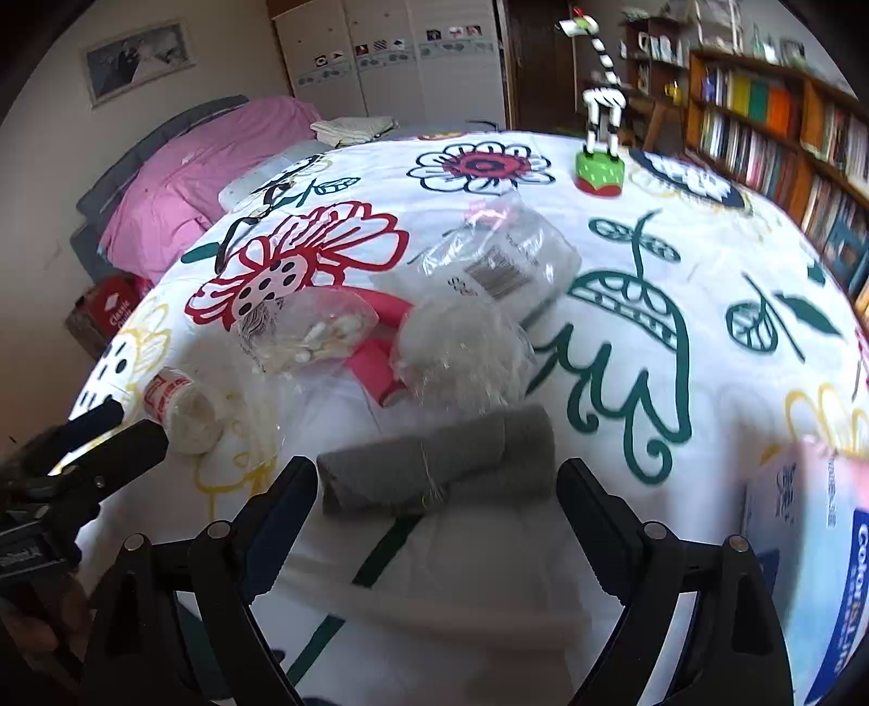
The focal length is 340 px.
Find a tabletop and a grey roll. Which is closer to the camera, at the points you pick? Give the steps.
Tabletop: at (706, 337), depth ≈ 13.8 cm
Grey roll: at (435, 467), depth ≈ 10.5 cm
Depths: 10.5 < 13.8
Closer to the camera: grey roll
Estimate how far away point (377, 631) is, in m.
0.091
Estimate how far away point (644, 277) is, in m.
0.169
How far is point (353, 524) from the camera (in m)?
0.116
